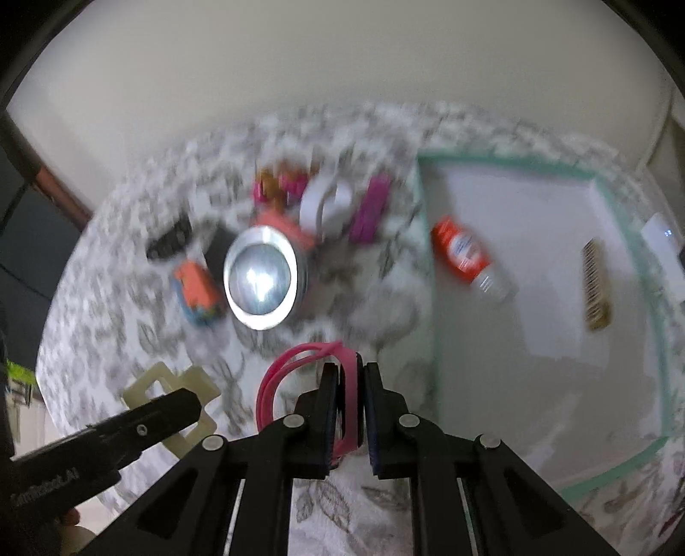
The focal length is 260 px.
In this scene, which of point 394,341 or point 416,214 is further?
point 416,214

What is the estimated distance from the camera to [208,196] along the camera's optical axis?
1.011 feet

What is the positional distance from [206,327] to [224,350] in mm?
33

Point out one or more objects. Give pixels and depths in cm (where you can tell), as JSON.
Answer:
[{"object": "red-and-white tube", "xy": [466, 256], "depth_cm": 17.3}, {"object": "teal-rimmed white tray", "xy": [432, 308], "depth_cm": 18.7}, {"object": "pink silicone wristband", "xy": [299, 376]}, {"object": "round metal tin", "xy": [265, 278], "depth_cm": 18.3}, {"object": "small brown comb", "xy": [595, 284]}]

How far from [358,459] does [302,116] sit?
1.511ft

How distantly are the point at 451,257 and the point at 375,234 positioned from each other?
0.234 feet

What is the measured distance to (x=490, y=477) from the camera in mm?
50

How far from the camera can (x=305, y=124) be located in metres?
0.336

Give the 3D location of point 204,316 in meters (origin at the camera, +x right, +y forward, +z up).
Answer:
(-0.126, 0.208, -0.013)

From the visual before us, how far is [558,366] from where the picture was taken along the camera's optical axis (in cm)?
14.4

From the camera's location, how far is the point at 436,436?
0.228ft

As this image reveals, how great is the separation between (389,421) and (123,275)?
1.381 feet

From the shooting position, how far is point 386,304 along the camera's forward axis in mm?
195

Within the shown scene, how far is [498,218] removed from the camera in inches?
7.98

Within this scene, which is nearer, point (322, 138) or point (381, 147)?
point (381, 147)

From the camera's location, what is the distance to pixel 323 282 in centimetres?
21.4

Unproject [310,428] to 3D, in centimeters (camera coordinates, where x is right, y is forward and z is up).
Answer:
(-1.2, 7.7, -4.1)

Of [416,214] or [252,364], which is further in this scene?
[416,214]
